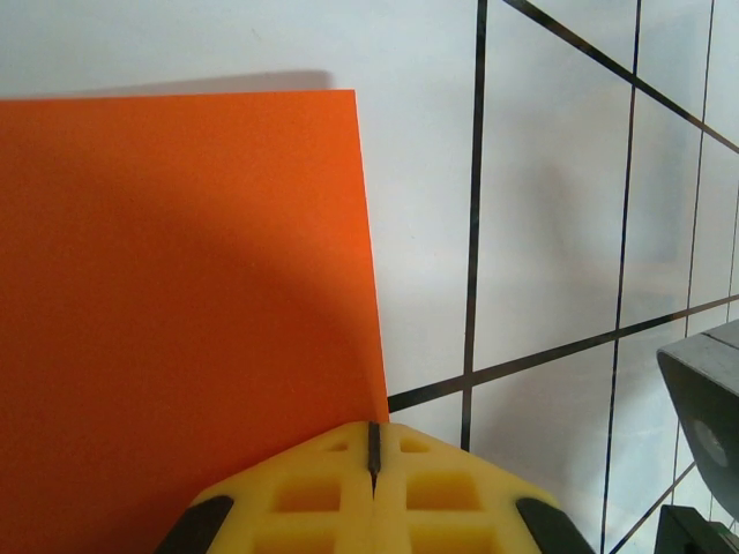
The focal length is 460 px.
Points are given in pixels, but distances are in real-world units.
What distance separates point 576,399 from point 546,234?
0.065 metres

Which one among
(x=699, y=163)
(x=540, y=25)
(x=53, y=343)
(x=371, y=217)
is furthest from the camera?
(x=699, y=163)

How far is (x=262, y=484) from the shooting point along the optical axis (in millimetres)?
68

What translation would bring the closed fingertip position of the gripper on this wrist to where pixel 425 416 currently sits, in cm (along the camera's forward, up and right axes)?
(1.5, 0.2, 1.2)

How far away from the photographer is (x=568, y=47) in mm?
140

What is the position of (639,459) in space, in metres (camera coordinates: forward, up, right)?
(0.215, -0.086, 0.129)

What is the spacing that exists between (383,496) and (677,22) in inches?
9.57

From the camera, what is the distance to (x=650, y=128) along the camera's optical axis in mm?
192

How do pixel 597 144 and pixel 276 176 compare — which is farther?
pixel 597 144

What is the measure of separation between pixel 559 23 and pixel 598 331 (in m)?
0.107

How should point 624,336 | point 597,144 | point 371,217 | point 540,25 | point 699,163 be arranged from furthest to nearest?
point 699,163 > point 624,336 > point 597,144 > point 540,25 > point 371,217

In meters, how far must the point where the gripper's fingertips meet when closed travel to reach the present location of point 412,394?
0.017

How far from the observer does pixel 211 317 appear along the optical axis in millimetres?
68

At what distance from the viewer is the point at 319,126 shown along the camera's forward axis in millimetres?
76

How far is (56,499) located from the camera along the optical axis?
59 millimetres

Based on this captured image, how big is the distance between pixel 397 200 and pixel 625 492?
19.3 cm

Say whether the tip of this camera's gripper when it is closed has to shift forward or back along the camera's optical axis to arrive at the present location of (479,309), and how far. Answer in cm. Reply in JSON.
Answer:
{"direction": "forward", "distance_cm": 2.6}

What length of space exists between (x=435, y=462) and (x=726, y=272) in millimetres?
329

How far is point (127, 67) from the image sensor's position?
0.202 feet

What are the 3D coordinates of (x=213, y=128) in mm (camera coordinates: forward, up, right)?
(66, 22, -22)

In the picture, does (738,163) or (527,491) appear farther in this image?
(738,163)

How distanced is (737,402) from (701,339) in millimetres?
22

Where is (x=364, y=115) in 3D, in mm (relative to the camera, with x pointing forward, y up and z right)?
(89, 32, -1)

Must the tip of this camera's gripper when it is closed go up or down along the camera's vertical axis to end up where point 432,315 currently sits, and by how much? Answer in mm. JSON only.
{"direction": "up", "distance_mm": 26}

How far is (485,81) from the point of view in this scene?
4.49 inches

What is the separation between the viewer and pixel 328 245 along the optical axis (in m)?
0.079
